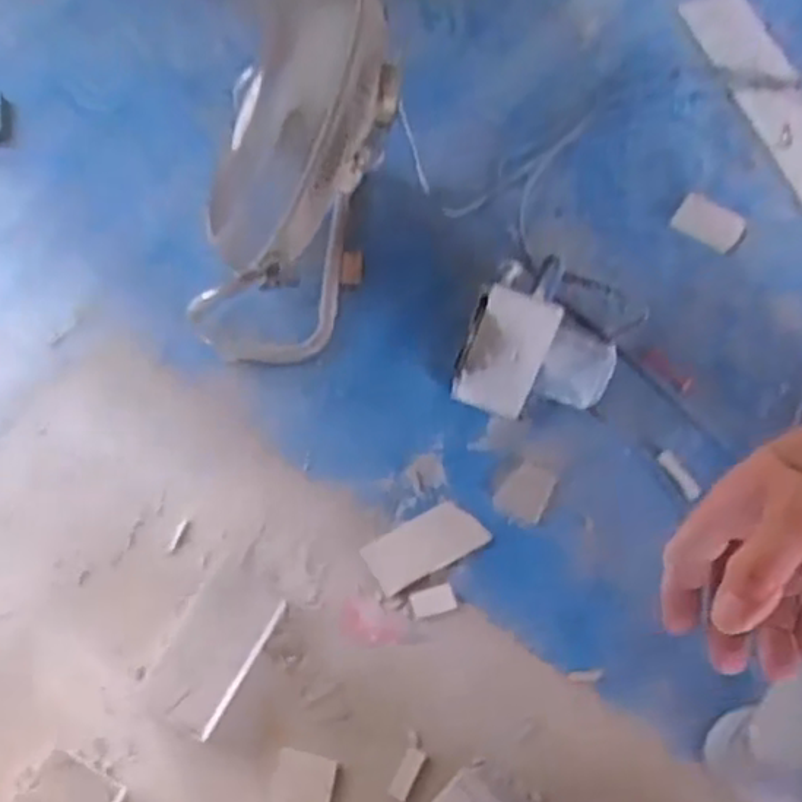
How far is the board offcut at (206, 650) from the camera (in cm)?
107.9
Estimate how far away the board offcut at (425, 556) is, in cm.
115.0
